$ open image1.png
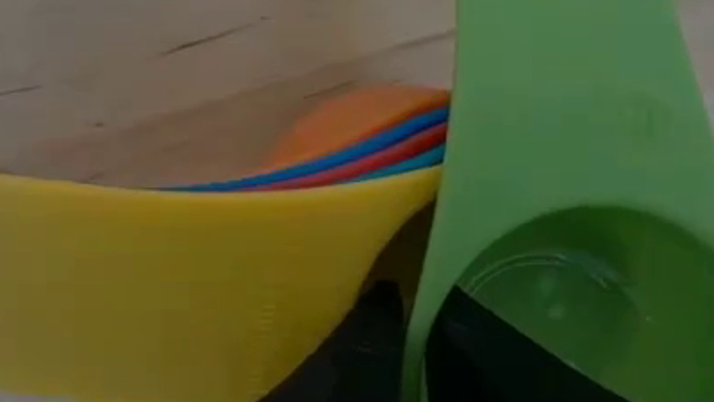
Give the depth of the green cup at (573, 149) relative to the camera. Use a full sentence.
Seen from the camera, the green cup at (573, 149) lies at a depth of 8.9 centimeters.
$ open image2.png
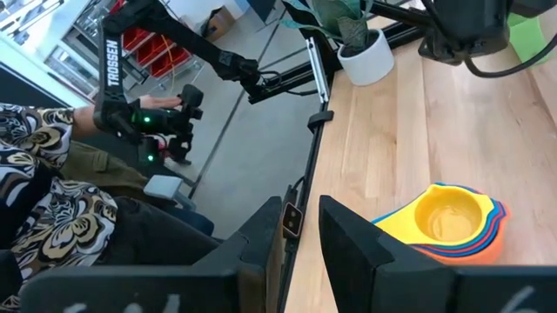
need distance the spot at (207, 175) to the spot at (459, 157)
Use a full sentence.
A straight line from the spot at (207, 175) to the spot at (459, 157) would be 235.1 centimeters long.
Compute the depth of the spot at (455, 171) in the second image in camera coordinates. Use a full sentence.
The spot at (455, 171) in the second image is at a depth of 37.2 centimeters.
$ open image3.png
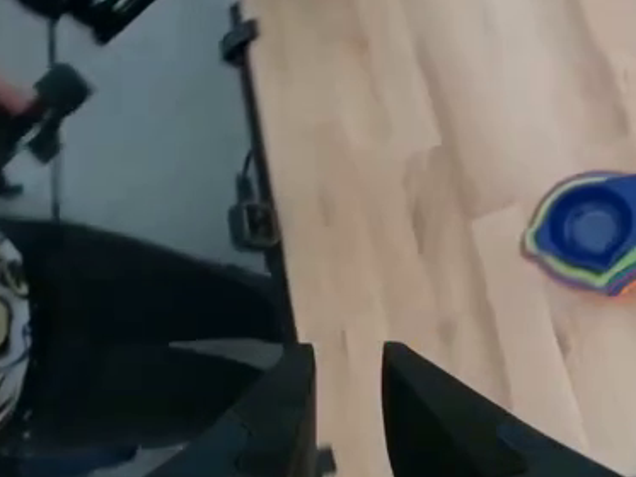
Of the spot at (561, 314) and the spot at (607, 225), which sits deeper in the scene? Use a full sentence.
Of the spot at (561, 314) and the spot at (607, 225), the more distant from the viewpoint is the spot at (561, 314).
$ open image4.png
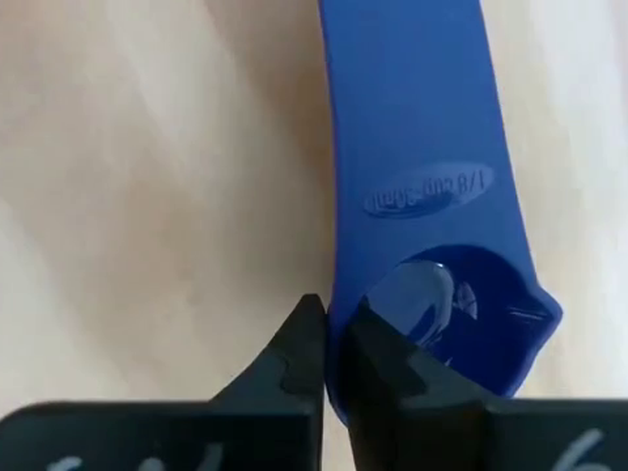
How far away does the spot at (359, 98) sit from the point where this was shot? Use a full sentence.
Seen from the camera, the spot at (359, 98) lies at a depth of 8.9 centimeters.
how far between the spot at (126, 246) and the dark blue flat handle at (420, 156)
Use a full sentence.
Between the spot at (126, 246) and the dark blue flat handle at (420, 156), the distance is 7.5 centimeters.
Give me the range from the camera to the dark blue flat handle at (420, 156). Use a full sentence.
The camera sees the dark blue flat handle at (420, 156) at a depth of 9.2 centimeters.
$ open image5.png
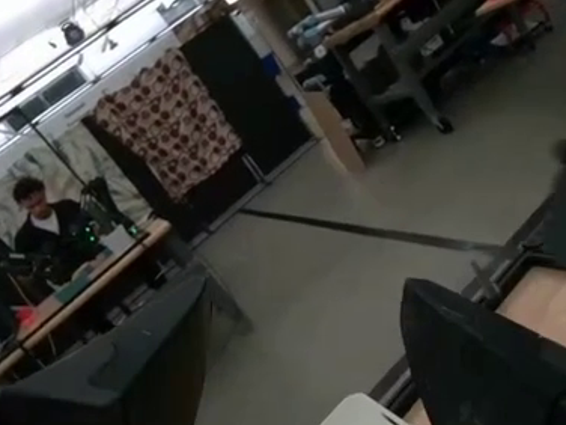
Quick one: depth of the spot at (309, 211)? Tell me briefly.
The spot at (309, 211) is at a depth of 399.8 centimeters.
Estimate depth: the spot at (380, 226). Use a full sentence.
The distance from the camera to the spot at (380, 226) is 299.9 centimeters.
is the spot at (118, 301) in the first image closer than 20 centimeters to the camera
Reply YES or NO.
YES
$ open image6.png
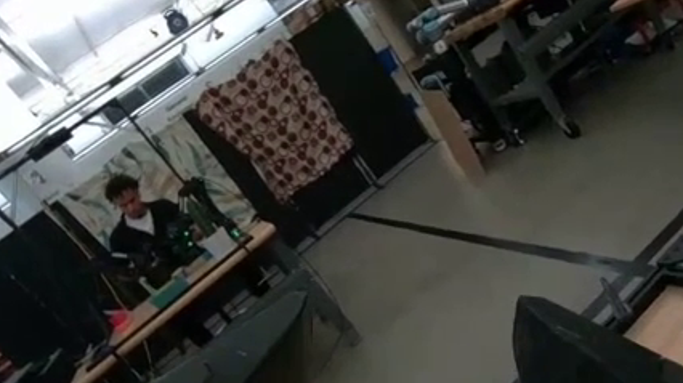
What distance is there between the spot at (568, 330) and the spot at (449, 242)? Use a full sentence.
From the spot at (568, 330) to the spot at (449, 242) it is 328.1 centimeters.
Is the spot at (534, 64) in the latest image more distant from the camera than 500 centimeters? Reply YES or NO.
NO
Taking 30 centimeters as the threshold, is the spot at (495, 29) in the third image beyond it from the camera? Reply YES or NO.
YES
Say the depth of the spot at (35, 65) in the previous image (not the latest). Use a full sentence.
The camera is separated from the spot at (35, 65) in the previous image (not the latest) by 453.4 centimeters.
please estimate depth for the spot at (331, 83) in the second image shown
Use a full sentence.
The spot at (331, 83) in the second image shown has a depth from the camera of 68.3 centimeters.
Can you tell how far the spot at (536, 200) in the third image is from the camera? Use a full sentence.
The photo places the spot at (536, 200) in the third image at a depth of 44.5 centimeters.
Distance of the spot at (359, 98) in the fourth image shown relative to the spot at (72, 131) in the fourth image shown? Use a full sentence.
distance from the spot at (72, 131) in the fourth image shown to the spot at (359, 98) in the fourth image shown is roughly 6.8 centimeters
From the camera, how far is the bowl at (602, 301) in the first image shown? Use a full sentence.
By my estimate, the bowl at (602, 301) in the first image shown is 12.4 centimeters from the camera.
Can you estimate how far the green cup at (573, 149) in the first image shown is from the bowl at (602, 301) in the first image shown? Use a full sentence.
The bowl at (602, 301) in the first image shown and the green cup at (573, 149) in the first image shown sit about 5.0 centimeters from each other.
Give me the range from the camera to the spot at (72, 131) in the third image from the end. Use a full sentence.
The camera sees the spot at (72, 131) in the third image from the end at a depth of 9.8 centimeters.
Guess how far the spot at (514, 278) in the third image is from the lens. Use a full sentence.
The distance between the lens and the spot at (514, 278) in the third image is 44.3 centimeters.
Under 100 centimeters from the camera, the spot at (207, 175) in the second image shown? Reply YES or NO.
NO
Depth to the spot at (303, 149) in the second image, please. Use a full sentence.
Measured from the camera, the spot at (303, 149) in the second image is 198.4 centimeters away.
